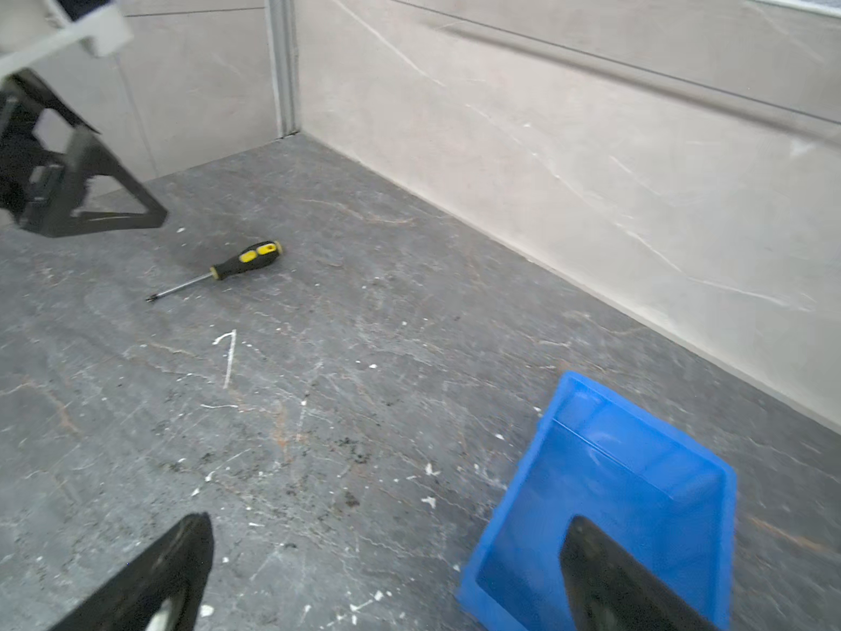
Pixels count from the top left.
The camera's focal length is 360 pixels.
If the hand sits mid-frame, which side of it, left or right, has less room to spare because of the blue bin at (x=609, y=466)? Answer: right
To approach the thin metal shaft at (x=203, y=277) from its side facing toward the gripper, should you come in from the right or left, in the camera's view? Answer: right
